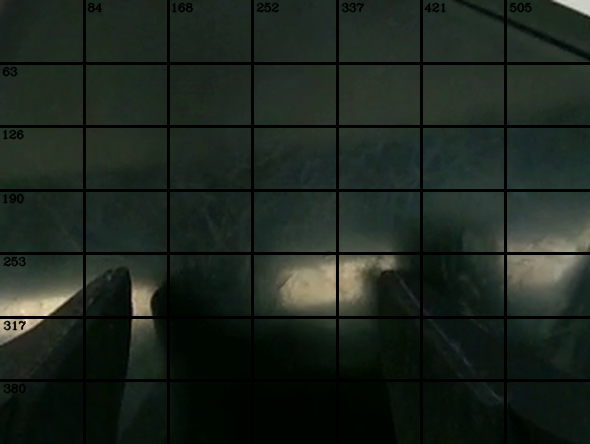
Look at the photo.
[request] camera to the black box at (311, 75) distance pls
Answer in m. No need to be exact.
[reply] 0.16 meters
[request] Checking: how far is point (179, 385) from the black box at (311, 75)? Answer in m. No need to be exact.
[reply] 0.07 meters
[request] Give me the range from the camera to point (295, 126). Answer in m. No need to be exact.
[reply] 0.16 meters
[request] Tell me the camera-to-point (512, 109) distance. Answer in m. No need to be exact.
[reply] 0.15 meters
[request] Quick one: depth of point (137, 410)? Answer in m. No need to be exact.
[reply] 0.16 meters
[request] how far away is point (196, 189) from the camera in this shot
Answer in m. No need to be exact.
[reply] 0.16 meters
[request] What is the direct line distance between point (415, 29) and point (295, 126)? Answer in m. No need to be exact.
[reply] 0.03 meters
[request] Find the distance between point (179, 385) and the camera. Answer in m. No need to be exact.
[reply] 0.16 meters
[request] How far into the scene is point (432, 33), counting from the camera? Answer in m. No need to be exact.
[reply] 0.16 meters
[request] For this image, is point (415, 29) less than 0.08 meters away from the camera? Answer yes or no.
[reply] no
